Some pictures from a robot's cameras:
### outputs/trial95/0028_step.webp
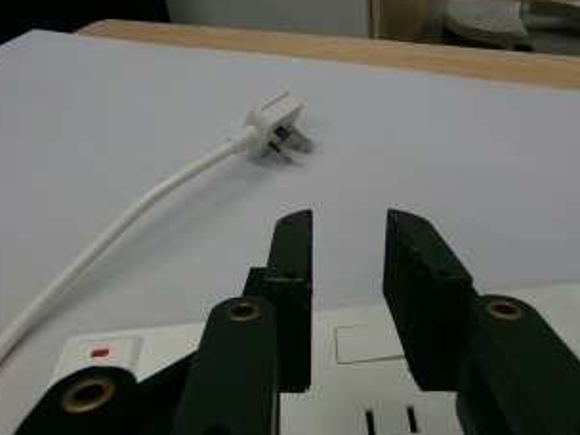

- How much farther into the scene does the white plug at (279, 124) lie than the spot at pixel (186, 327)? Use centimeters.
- 8.9 cm
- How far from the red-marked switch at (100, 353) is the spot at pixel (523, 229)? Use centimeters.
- 19.3 cm
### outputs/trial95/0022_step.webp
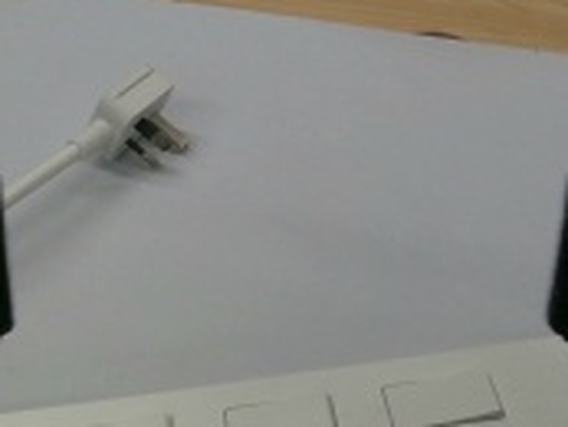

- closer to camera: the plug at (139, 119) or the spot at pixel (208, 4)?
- the plug at (139, 119)
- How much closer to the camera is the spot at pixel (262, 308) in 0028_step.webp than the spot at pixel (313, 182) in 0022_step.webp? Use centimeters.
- 22.6 cm
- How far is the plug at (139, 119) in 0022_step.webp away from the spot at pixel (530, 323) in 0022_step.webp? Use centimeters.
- 16.8 cm
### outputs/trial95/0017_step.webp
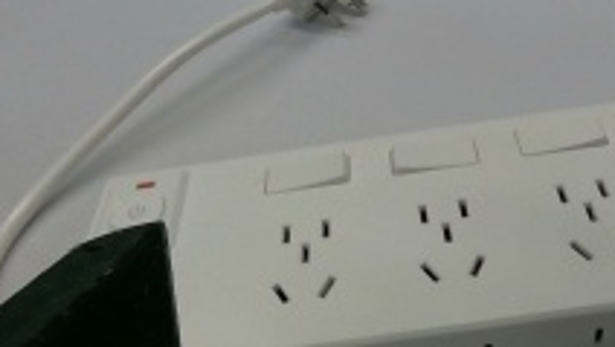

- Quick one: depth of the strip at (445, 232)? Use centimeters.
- 19.0 cm
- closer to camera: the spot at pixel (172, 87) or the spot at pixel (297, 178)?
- the spot at pixel (297, 178)
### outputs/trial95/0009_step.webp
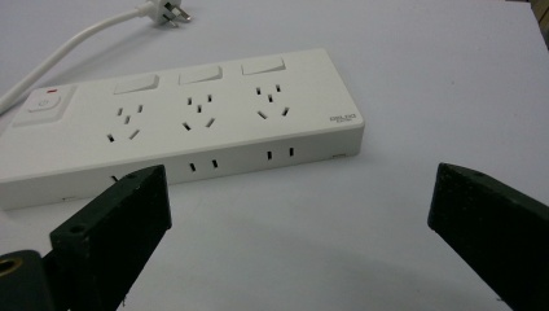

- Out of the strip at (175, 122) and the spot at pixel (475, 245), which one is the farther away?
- the strip at (175, 122)
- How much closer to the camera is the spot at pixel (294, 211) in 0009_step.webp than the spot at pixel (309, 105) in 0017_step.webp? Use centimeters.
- 14.1 cm
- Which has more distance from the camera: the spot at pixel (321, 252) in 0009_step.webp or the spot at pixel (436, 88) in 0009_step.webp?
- the spot at pixel (436, 88) in 0009_step.webp
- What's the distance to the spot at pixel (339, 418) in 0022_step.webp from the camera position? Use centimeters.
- 19.8 cm
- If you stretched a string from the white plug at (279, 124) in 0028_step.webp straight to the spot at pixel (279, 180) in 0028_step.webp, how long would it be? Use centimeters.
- 3.3 cm
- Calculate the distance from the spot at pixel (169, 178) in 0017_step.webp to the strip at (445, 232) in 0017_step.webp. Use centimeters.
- 10.1 cm
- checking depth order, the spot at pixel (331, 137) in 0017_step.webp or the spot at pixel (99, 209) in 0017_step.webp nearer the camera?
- the spot at pixel (99, 209) in 0017_step.webp
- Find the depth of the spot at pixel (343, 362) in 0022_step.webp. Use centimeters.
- 23.7 cm
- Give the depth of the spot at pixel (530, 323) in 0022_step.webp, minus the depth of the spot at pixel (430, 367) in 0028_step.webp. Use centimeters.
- 16.7 cm
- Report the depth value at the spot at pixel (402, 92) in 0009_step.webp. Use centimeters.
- 20.8 cm
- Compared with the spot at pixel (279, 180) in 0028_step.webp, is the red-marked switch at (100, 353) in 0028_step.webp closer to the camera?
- yes
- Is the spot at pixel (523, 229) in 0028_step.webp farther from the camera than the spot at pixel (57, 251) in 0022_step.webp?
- no
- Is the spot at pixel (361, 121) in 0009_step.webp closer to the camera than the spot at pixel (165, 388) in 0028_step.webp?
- no
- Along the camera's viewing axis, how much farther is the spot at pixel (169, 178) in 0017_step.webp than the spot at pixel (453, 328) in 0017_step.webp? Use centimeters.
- 6.9 cm
